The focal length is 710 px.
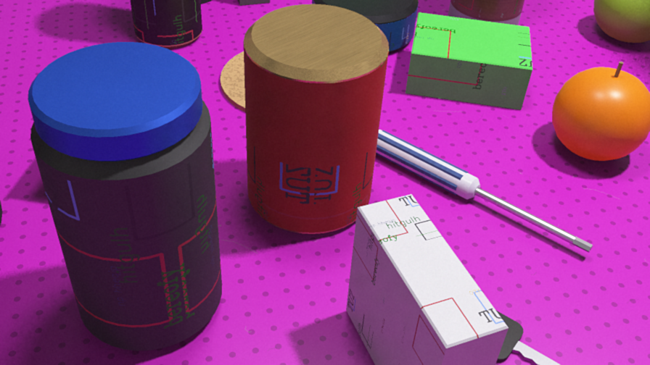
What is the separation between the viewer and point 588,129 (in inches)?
17.24

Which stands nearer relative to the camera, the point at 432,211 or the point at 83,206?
the point at 83,206

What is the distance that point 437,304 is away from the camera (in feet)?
0.904

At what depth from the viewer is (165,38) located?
539 mm

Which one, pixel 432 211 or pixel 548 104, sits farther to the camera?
pixel 548 104

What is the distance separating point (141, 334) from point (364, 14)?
12.21 inches

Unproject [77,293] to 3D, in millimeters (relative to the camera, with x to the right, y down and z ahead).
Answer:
(-114, 51, 324)

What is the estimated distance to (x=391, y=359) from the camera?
0.317m

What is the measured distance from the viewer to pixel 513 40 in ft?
1.688

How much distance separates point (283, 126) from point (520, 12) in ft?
1.048

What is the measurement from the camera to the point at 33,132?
279mm

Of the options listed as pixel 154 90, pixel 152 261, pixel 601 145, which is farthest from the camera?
pixel 601 145

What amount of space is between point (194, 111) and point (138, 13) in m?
0.289

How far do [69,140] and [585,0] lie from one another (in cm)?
53.8

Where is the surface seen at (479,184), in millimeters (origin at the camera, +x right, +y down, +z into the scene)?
(98, 1, 446)

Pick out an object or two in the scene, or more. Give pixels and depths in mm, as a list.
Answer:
- can (312, 114): 345 mm
- box (416, 292): 279 mm
- screwdriver (457, 180): 427 mm

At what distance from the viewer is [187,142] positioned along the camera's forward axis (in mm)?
277

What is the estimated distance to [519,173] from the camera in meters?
0.456
